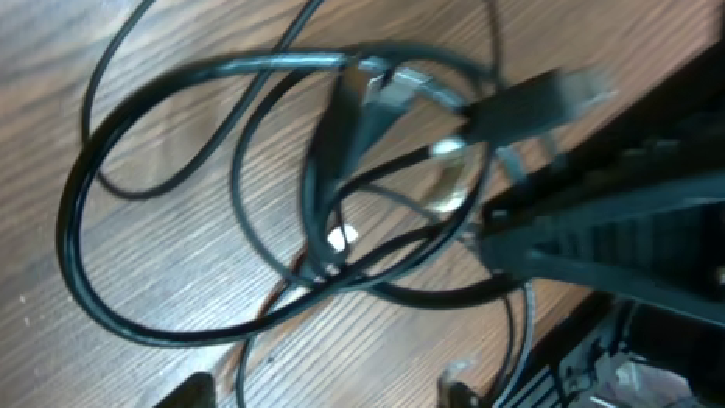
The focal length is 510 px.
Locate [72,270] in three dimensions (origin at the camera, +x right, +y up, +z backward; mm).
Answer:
(-135, -31, -226)

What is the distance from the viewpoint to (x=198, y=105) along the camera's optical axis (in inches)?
9.52

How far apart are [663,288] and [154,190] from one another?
8.27 inches

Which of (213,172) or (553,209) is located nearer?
(553,209)

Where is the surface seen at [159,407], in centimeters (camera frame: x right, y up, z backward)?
(-3.1, -3.1, -7.4)

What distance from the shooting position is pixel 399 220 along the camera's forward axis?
1.066ft

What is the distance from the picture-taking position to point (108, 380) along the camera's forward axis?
0.818 feet

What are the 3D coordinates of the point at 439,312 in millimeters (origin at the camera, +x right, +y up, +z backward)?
(55, -78, -363)

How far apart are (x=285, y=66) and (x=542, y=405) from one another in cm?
35.1

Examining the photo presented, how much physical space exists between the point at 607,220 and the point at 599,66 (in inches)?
11.75

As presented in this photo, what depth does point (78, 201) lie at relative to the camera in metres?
0.222

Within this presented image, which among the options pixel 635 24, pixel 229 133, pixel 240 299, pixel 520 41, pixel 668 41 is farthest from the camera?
pixel 668 41

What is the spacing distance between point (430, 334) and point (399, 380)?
0.040m

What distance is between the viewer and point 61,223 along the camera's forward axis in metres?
0.220

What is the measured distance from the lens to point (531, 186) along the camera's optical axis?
150 millimetres

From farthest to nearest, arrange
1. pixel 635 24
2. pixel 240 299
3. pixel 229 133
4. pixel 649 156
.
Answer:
pixel 635 24, pixel 240 299, pixel 229 133, pixel 649 156

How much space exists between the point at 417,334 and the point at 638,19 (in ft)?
0.955

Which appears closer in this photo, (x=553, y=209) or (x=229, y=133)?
(x=553, y=209)

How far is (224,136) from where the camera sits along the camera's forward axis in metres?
0.252

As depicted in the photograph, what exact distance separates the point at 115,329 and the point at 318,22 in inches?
7.37

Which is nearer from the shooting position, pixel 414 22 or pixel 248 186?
pixel 248 186

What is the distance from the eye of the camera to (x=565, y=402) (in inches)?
17.31

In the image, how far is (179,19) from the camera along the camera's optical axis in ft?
0.749
